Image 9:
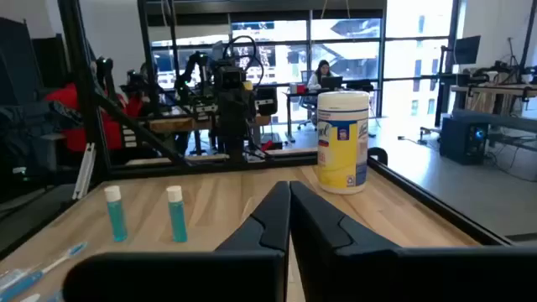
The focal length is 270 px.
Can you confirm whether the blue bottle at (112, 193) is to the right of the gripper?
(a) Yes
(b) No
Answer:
b
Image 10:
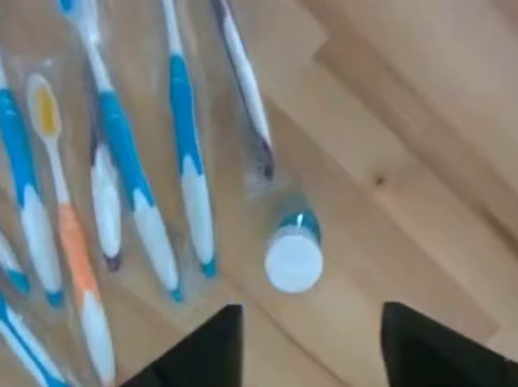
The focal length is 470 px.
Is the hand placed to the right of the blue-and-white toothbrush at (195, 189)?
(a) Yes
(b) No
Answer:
a
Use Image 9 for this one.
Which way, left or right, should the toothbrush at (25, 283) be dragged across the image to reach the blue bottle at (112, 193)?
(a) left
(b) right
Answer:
b
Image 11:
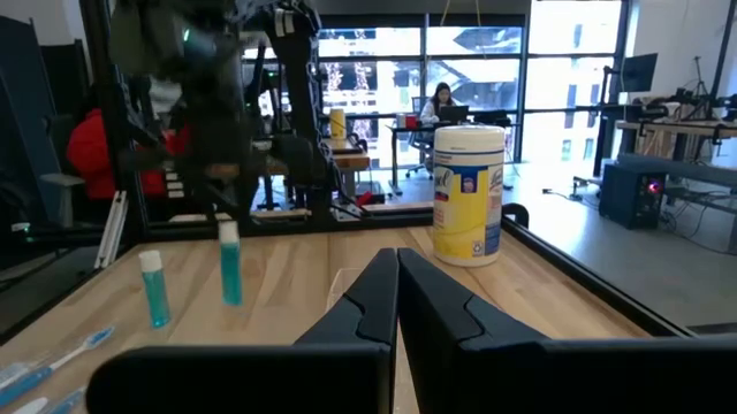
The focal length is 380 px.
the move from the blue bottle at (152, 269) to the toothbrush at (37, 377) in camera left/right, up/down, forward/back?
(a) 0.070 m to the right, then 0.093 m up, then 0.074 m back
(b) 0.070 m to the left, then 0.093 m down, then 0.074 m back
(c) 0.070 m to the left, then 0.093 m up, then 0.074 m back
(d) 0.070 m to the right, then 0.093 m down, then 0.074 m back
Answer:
b
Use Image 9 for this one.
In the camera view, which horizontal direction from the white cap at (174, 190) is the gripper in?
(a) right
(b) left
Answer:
a
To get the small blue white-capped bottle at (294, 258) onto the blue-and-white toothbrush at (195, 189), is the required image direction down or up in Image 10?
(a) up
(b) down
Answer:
a
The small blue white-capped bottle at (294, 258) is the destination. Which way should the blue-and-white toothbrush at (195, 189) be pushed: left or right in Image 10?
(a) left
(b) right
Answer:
b
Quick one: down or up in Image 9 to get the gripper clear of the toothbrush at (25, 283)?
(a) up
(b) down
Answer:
a
